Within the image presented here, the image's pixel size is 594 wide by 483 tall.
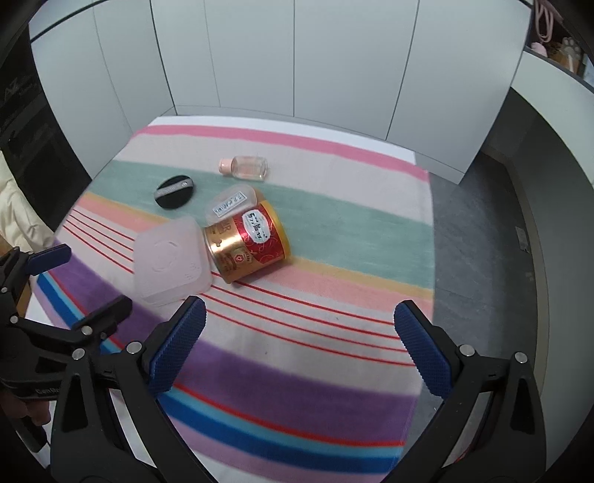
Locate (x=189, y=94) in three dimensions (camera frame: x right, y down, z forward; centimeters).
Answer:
(-67.4, -87.3, 111.7)

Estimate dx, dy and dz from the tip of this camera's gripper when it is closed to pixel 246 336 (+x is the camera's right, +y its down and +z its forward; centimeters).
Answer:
(-4.5, 5.3, 5.3)

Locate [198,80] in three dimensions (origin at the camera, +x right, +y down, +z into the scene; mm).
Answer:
(-576, -889, 1013)

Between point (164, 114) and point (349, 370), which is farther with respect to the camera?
point (164, 114)

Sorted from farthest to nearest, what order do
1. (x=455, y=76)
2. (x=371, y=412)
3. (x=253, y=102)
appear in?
(x=253, y=102), (x=455, y=76), (x=371, y=412)

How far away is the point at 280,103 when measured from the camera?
1.007m

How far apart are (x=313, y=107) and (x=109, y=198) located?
37.86 inches

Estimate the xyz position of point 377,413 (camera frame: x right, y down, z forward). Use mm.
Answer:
(69, 154, 143)

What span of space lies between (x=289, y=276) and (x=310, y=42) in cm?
95.7

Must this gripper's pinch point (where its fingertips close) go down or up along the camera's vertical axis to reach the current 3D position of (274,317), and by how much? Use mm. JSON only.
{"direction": "down", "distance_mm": 37}

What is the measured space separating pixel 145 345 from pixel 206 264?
143 mm

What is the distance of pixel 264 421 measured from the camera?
141 millimetres

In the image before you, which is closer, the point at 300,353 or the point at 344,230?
the point at 300,353

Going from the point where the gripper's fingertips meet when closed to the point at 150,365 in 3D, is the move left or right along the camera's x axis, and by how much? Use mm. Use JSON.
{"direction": "left", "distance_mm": 51}

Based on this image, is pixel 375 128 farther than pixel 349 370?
Yes

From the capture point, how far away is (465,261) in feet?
2.363

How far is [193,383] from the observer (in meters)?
0.155

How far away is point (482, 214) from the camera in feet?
2.778

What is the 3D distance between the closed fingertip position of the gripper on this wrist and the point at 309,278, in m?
0.084

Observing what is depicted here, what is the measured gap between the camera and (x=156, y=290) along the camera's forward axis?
0.179m

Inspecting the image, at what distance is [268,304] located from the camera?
7.82 inches

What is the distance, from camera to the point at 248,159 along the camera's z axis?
268 millimetres

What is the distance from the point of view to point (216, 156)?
12.21 inches

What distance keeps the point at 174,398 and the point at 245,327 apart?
102 millimetres

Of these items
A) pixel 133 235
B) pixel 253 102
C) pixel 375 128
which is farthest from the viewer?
pixel 253 102

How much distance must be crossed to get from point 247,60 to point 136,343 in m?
1.184

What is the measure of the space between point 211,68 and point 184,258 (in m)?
1.224
